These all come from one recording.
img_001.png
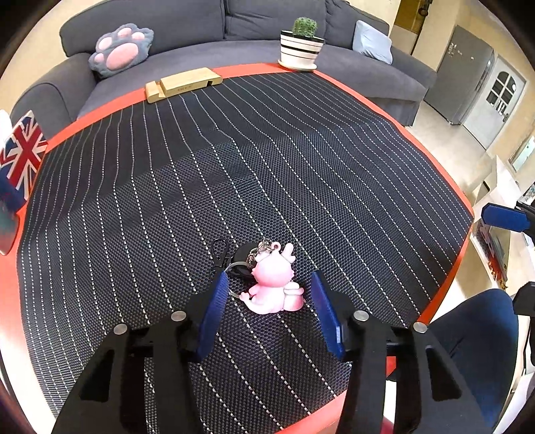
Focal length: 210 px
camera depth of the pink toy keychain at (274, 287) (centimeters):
11.3
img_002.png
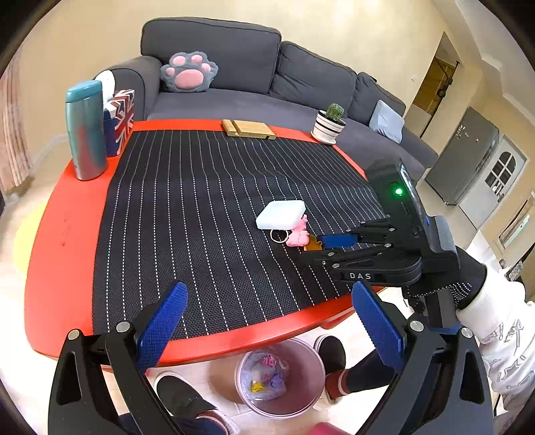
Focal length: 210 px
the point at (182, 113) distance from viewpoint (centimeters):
56.4
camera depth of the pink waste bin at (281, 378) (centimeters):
49.1
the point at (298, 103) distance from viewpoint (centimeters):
112.7
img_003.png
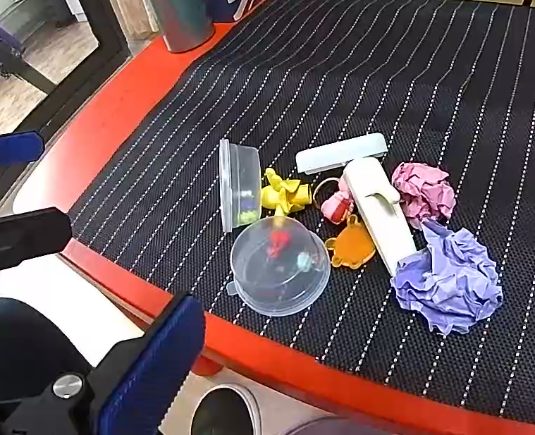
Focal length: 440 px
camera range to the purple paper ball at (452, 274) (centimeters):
19.6
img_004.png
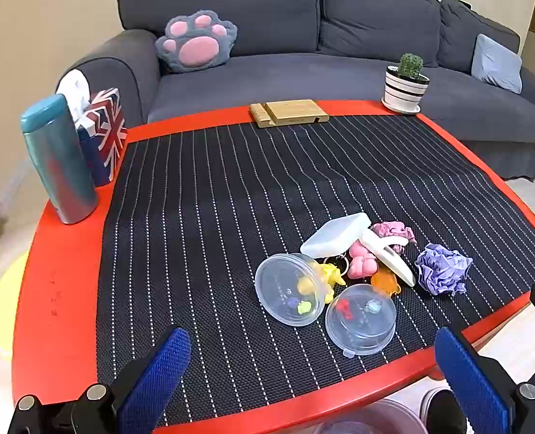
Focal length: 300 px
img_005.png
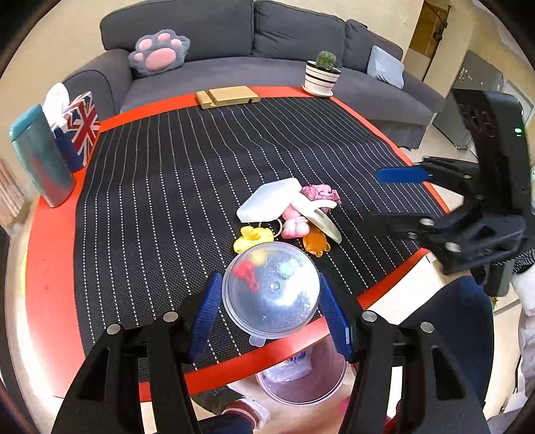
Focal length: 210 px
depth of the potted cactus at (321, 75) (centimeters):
40.7
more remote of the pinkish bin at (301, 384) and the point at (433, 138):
point at (433, 138)
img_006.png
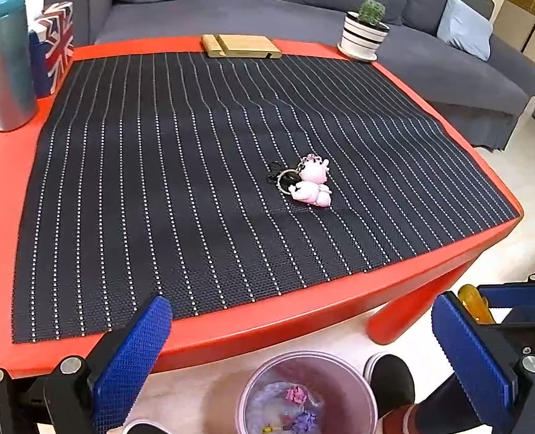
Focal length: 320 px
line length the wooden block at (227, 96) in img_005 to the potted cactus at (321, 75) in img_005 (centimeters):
25.0
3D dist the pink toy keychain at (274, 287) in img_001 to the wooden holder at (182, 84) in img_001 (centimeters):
32.4
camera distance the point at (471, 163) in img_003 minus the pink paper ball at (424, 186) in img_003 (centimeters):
3.7
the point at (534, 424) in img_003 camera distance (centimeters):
16.4
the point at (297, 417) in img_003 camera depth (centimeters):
67.1
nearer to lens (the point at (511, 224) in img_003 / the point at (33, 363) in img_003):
point at (511, 224) in img_003
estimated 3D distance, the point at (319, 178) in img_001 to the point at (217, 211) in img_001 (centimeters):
9.9
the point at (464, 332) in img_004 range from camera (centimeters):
21.3
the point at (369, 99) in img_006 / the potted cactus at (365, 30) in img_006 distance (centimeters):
18.7
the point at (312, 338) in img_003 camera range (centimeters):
23.6
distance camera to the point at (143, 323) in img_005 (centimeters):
14.5
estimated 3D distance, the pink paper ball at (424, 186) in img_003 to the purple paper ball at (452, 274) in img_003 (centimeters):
5.9
